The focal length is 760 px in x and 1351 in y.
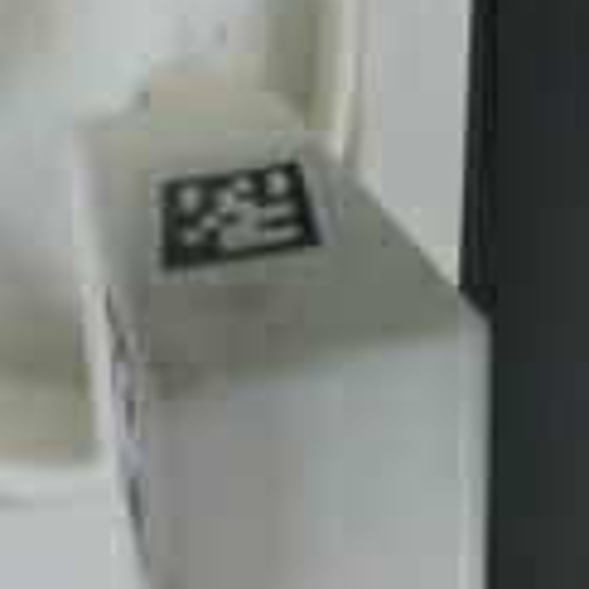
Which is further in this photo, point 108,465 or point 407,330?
point 108,465

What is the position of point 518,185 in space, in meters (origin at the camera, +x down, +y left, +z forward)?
(-0.015, -0.054, 0.180)

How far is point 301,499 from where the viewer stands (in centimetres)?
8.2

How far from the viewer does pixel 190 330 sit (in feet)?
0.282

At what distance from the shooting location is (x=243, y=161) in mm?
119

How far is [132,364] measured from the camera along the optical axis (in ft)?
0.301

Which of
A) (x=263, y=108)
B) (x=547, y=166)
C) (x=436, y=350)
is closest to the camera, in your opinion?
(x=436, y=350)

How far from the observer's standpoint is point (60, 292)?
157mm

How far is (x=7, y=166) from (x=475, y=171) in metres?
0.100

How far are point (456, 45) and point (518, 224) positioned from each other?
52 millimetres

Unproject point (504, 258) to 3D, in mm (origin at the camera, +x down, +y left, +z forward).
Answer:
(-5, -52, 184)

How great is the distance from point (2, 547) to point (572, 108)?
13.4 centimetres

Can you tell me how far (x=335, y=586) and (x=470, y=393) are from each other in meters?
0.019

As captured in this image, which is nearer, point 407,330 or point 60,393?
point 407,330

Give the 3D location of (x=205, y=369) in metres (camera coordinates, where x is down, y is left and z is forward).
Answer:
(0.004, 0.009, 0.081)

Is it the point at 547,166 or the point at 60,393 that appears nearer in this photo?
the point at 60,393

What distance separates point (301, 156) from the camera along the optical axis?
118mm

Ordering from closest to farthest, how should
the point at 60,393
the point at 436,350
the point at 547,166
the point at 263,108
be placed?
the point at 436,350
the point at 263,108
the point at 60,393
the point at 547,166

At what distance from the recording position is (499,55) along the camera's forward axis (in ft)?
0.566

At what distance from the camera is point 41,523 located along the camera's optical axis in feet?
0.488

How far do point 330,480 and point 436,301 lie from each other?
0.055 ft

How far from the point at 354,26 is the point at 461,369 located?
0.206 feet

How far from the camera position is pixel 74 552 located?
0.494 ft
